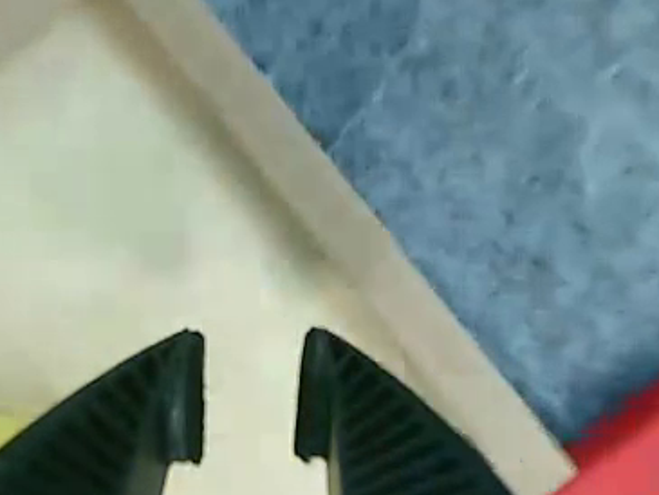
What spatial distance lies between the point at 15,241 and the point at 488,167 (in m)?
0.080

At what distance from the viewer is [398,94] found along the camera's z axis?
135mm

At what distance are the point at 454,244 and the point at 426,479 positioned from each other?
0.056 meters

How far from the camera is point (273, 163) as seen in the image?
0.436 feet

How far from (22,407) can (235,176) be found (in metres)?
0.054

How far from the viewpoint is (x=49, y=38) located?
0.124 meters

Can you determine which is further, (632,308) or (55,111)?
(632,308)

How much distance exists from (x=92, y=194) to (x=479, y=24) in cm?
6.9

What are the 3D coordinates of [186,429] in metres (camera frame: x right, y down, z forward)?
(-0.019, 0.025, 0.110)

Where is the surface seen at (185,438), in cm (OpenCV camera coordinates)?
(-1.9, 2.6, 11.0)

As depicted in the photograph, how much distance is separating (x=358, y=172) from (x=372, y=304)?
0.022 meters

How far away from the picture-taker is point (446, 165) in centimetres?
13.8

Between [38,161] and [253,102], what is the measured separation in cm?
3.6

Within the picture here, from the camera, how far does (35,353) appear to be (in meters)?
0.135

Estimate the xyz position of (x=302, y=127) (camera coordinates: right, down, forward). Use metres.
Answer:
(-0.004, -0.020, 0.133)

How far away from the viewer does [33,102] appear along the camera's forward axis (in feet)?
0.413

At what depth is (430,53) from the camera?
13.5 centimetres

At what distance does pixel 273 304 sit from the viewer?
137 millimetres

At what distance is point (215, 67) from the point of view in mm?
128
